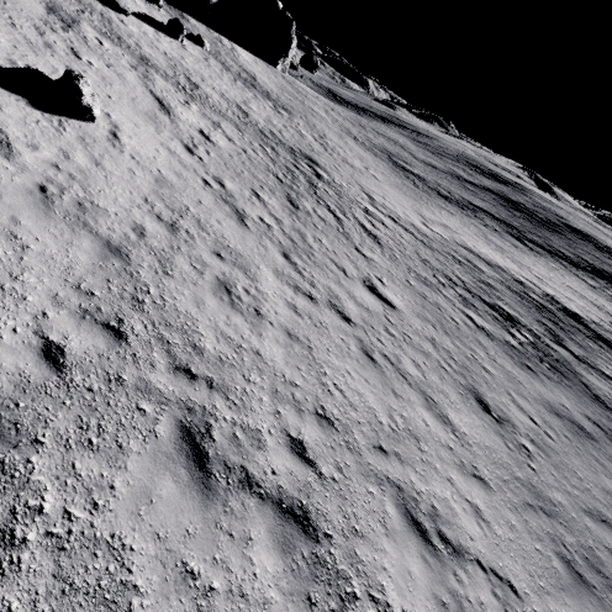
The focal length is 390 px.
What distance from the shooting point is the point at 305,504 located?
6.11 m

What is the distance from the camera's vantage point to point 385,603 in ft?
18.6

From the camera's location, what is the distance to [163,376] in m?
6.19

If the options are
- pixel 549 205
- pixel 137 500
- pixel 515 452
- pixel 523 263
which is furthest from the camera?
pixel 549 205

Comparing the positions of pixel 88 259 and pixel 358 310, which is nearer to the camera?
pixel 88 259

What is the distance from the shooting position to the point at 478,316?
18.0m

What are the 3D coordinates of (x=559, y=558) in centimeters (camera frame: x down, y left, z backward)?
(510, -510, -858)

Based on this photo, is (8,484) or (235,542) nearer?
(8,484)

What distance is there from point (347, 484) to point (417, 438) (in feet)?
8.94

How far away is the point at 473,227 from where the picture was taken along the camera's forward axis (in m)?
34.9

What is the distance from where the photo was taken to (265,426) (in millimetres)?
6753

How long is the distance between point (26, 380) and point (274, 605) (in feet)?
13.6

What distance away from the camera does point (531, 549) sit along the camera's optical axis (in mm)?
8319

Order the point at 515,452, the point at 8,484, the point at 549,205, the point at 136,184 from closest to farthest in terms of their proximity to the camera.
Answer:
the point at 8,484 < the point at 136,184 < the point at 515,452 < the point at 549,205

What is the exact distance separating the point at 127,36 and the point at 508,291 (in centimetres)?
2568

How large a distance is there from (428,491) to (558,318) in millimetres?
20638

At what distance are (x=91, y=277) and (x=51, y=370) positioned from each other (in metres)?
2.19

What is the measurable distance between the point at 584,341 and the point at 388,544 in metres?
21.7

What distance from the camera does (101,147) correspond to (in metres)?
10.2

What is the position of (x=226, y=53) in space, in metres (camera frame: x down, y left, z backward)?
(-23.93, 7.60, -36.27)

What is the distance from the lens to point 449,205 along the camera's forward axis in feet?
125

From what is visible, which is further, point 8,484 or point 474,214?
point 474,214

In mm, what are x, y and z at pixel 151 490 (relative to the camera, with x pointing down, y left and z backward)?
(2302, 1949, -4868)
